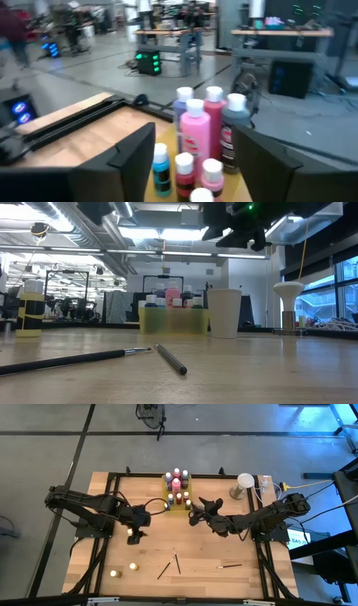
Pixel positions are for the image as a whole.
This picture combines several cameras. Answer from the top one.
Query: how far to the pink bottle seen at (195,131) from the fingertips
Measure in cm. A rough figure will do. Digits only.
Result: 20
